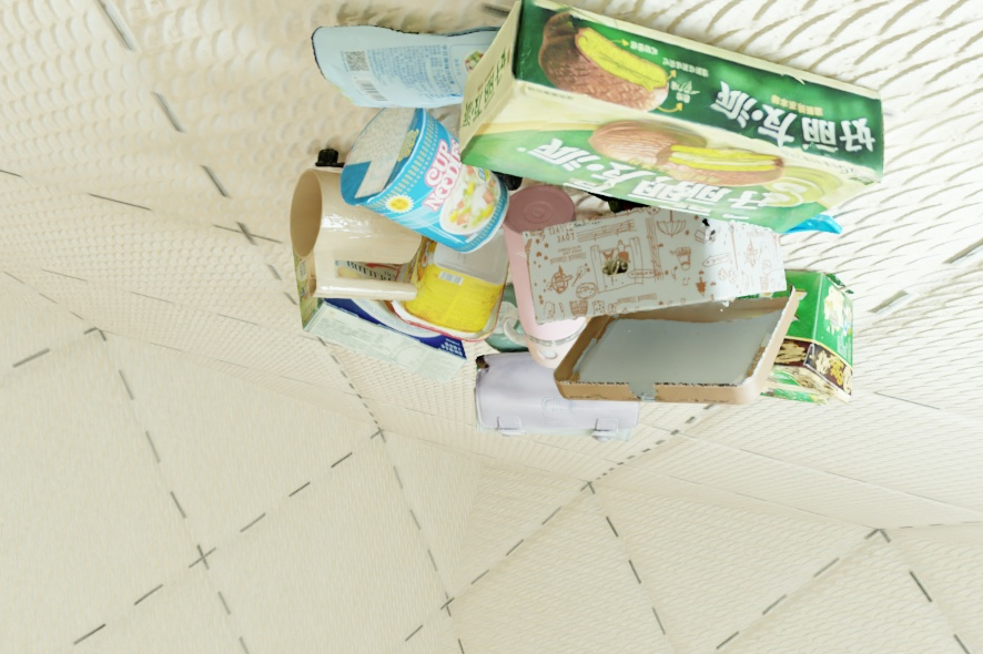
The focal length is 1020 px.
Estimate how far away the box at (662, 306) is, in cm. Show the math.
Endpoints: (531, 297), (803, 297)
True size ≈ 21.7 cm
Size in the image = 803 - 531 = 272 px
Depth = focal length · true size / size in the image = 1020 · 21.7 / 272 = 81.4 cm
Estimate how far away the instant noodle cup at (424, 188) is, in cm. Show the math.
Endpoints: (353, 145), (505, 212)
True size ≈ 13.3 cm
Size in the image = √((505 - 353)² + (212 - 145)²) = 166 px
Depth = focal length · true size / size in the image = 1020 · 13.3 / 166 = 81.7 cm
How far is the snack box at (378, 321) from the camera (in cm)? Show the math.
Endpoints: (297, 283), (464, 345)
True size ≈ 19.7 cm
Size in the image = √((464 - 297)² + (345 - 283)²) = 178 px
Depth = focal length · true size / size in the image = 1020 · 19.7 / 178 = 112.9 cm
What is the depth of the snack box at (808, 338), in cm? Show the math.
Endpoints: (828, 273), (806, 402)
True size ≈ 12.5 cm
Size in the image = √((828 - 806)² + (402 - 273)²) = 131 px
Depth = focal length · true size / size in the image = 1020 · 12.5 / 131 = 97.3 cm
